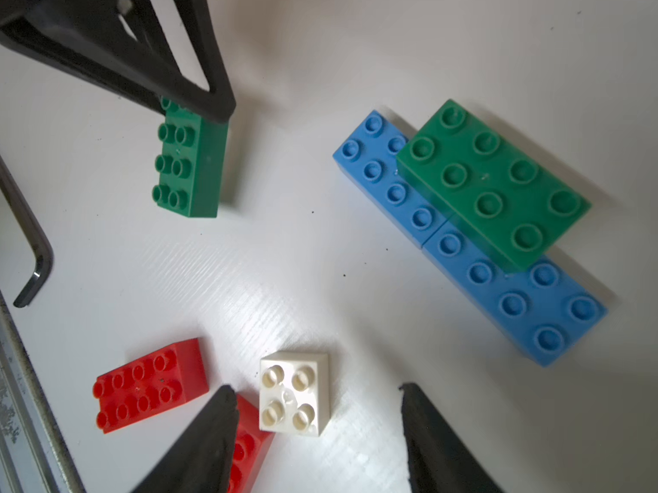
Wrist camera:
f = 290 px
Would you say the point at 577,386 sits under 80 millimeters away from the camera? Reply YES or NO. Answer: NO
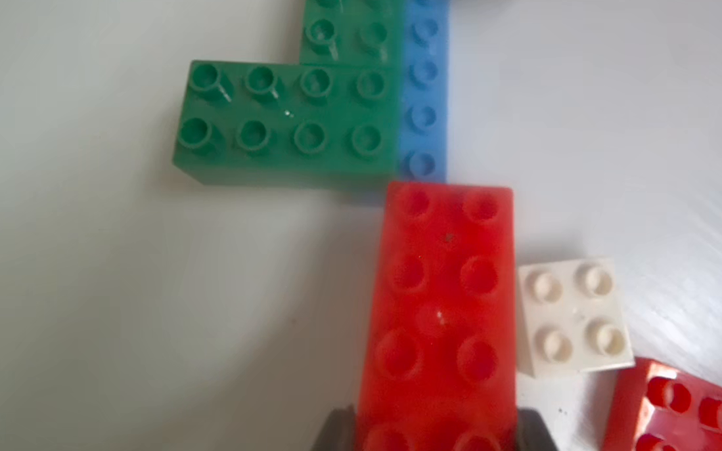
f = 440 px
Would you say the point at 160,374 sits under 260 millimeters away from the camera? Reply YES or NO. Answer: YES
